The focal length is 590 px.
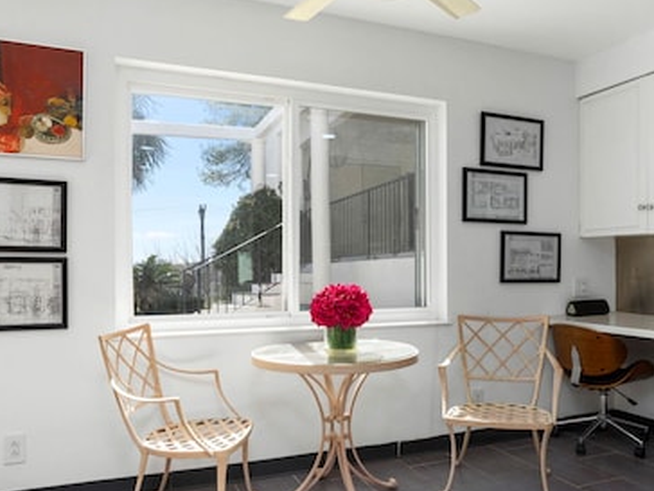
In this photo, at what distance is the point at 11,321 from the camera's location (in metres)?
2.85

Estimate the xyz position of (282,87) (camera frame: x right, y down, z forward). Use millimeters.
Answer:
(-240, -900, 3453)

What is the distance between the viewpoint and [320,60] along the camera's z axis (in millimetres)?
3398

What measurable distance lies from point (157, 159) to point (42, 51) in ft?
2.31

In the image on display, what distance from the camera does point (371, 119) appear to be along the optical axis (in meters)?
3.70

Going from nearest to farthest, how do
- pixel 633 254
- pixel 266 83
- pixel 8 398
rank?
pixel 8 398 → pixel 266 83 → pixel 633 254

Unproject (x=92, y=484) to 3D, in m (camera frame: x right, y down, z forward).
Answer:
(-1.12, 1.15, 2.94)

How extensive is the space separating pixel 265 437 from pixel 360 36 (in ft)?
7.63

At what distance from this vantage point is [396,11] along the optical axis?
10.9ft

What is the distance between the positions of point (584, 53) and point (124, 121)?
2935mm

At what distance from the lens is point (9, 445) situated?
9.26 ft

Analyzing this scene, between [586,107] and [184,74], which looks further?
[586,107]

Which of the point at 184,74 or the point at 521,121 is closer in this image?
the point at 184,74

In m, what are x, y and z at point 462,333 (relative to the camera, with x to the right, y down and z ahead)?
(0.82, 0.53, 3.49)

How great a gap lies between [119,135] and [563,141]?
2.84 metres

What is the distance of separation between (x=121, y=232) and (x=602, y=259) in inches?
126

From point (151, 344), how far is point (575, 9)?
2879 mm

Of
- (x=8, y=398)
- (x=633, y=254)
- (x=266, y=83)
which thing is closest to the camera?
(x=8, y=398)

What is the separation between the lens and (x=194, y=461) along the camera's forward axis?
10.2ft

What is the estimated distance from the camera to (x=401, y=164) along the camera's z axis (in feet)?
12.3

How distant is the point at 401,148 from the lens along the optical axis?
377 centimetres

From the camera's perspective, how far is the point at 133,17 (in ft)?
10.1
